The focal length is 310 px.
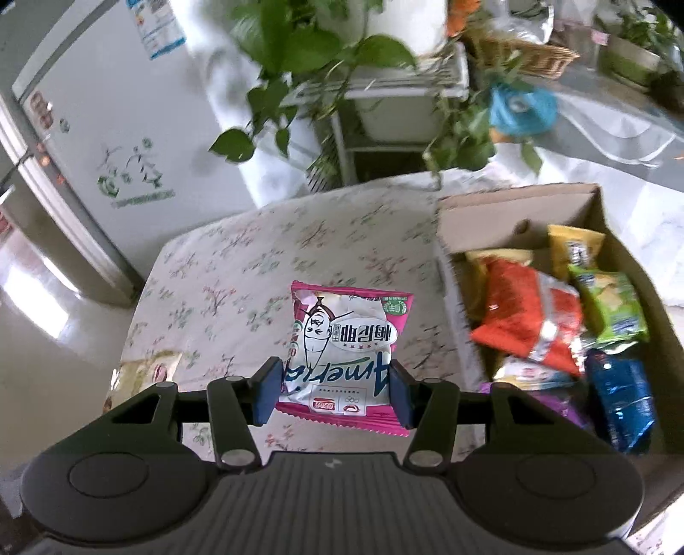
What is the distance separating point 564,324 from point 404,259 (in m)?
0.19

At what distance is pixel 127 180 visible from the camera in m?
0.47

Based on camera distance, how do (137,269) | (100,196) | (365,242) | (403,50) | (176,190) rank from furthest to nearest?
(137,269)
(100,196)
(176,190)
(365,242)
(403,50)

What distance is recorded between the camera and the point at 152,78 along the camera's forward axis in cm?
29.4

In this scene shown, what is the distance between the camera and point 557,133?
0.33 metres

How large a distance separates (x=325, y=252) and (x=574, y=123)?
16.02 inches

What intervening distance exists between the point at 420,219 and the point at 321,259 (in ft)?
0.44

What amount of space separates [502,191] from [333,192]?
0.879ft

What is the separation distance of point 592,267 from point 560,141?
0.24m

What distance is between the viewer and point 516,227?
26.9 cm

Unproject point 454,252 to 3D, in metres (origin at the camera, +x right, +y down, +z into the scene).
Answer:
(0.118, -0.038, 0.289)

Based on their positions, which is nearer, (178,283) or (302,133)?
(178,283)

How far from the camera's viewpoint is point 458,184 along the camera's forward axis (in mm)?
414

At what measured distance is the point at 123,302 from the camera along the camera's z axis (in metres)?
0.82

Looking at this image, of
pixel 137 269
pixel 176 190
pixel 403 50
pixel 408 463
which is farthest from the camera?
pixel 137 269

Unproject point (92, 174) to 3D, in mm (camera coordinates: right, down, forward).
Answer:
(-485, -238, 477)

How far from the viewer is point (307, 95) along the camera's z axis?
1.103 feet

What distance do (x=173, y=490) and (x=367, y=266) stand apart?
0.32 metres

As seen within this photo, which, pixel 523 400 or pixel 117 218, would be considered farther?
pixel 117 218

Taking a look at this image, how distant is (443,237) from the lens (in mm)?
273

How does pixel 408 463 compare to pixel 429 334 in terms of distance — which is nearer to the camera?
pixel 408 463

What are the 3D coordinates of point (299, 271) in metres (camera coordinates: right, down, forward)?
(-0.036, -0.023, 0.362)

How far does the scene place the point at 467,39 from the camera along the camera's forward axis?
1.094ft
